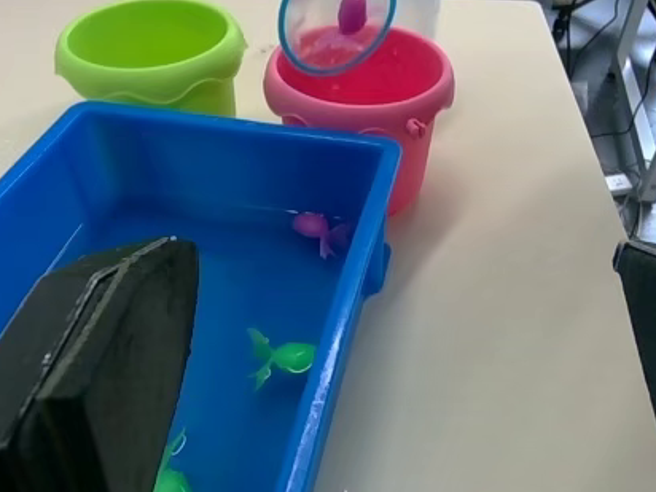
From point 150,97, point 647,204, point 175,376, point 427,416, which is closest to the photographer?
point 175,376

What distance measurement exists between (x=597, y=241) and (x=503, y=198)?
71 millimetres

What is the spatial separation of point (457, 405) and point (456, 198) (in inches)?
6.78

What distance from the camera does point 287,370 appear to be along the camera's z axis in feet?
1.03

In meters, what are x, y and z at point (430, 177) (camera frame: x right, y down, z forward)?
(0.074, -0.049, 0.455)

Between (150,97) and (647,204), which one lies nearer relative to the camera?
(150,97)

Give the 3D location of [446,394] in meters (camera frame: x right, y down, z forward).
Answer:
(0.060, 0.076, 0.315)

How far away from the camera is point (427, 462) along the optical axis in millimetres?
287

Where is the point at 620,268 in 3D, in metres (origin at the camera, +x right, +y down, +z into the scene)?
(0.047, 0.004, 0.098)

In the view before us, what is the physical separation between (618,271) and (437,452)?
21.4 cm

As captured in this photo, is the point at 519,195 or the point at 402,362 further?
the point at 519,195

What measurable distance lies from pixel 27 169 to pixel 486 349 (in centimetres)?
26.0

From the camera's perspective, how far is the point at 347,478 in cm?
28.1

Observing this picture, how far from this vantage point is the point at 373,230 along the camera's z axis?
0.986 ft

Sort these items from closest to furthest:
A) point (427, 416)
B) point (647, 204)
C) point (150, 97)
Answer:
point (427, 416), point (150, 97), point (647, 204)

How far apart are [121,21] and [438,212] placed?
0.26 m

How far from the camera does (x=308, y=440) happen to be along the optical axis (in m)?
0.22

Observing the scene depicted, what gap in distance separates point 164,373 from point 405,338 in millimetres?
271

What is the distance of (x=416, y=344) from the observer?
33.9cm

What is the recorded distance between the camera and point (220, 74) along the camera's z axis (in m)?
0.41

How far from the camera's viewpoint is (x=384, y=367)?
1.074 ft

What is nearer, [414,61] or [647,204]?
[414,61]

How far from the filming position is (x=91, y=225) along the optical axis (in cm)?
38.8
